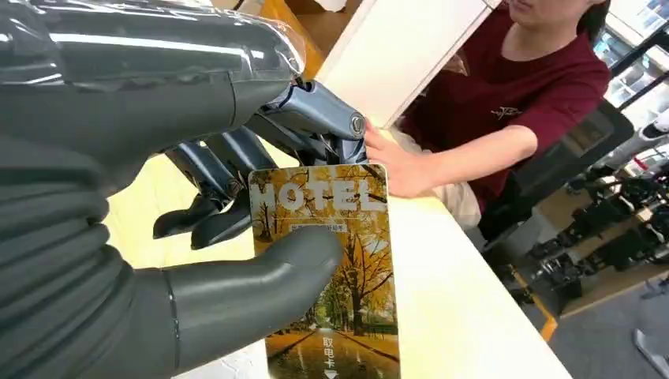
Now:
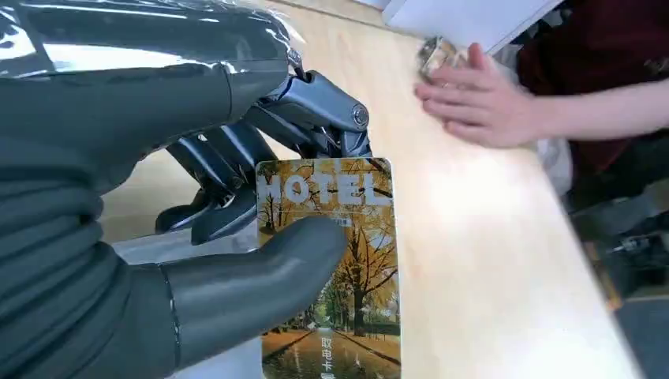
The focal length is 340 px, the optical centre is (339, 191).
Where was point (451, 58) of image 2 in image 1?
hidden
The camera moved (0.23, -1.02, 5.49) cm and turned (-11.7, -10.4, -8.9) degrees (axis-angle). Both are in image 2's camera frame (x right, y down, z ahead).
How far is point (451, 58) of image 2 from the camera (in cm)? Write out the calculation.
In image 1: hidden, so can't triangulate
Depth: about 42.8 cm
